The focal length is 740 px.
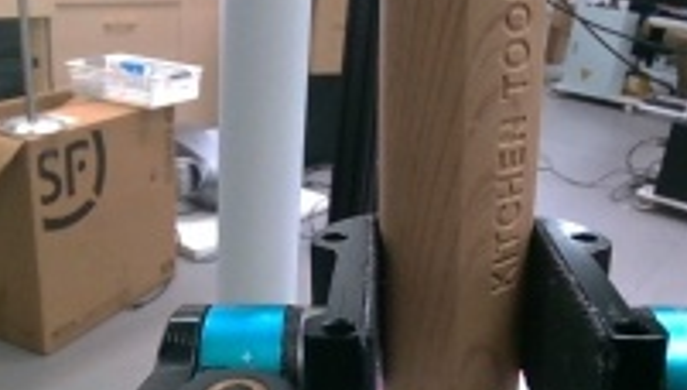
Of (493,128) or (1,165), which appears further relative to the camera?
(1,165)

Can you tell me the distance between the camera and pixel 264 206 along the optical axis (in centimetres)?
16.4

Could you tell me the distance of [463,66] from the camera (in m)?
0.085

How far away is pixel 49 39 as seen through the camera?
8.392ft

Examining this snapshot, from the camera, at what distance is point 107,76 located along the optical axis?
1958 mm

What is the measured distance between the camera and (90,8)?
267.0cm

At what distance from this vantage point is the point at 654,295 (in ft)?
7.900

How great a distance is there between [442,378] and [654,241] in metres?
3.094

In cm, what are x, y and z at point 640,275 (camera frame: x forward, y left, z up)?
(256.1, -105.5, -28.5)

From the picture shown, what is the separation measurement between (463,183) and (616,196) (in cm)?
356.9

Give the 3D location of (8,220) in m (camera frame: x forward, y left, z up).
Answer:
(1.669, 0.734, -0.059)

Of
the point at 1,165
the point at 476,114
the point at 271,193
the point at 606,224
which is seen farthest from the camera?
the point at 606,224

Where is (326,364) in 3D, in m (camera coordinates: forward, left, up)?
(0.074, 0.002, -0.017)

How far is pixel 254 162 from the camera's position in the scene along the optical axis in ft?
0.526

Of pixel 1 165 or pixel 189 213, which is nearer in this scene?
pixel 1 165

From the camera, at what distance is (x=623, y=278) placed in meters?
2.525

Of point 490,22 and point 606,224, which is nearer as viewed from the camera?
point 490,22

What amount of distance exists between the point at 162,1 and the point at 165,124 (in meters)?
1.106

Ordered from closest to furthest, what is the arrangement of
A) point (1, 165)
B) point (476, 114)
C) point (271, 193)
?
point (476, 114) → point (271, 193) → point (1, 165)

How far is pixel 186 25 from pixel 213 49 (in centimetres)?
18.2

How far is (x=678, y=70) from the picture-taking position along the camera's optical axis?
533.6cm

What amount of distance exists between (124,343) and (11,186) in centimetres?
47.3

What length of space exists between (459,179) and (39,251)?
1.734 metres
